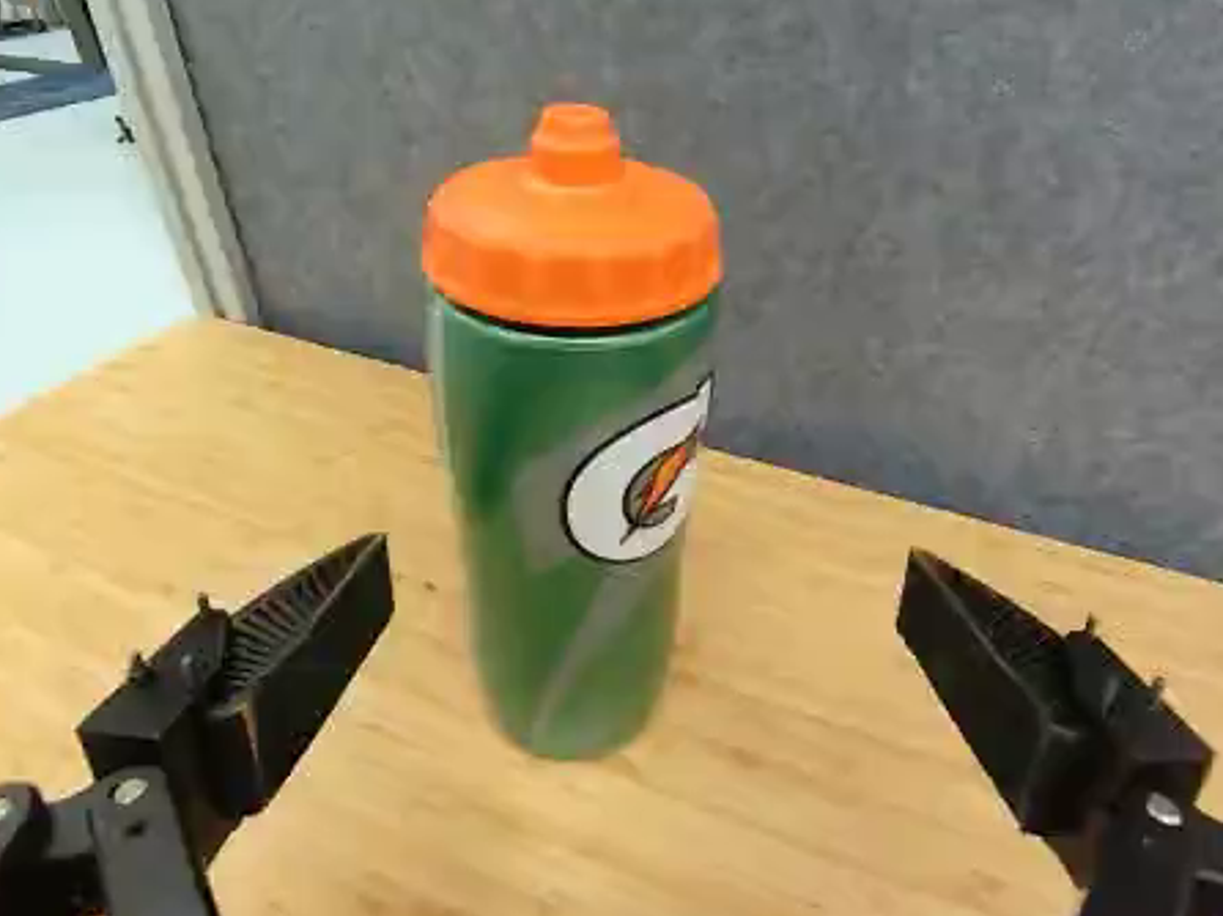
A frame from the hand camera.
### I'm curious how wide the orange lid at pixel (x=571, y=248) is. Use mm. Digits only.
65

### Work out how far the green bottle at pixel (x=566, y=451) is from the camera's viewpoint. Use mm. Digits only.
155

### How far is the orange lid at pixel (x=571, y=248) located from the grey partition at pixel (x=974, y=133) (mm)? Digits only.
241

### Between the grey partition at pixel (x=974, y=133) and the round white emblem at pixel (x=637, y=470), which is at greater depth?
grey partition

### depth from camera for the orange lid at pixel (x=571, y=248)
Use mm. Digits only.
133

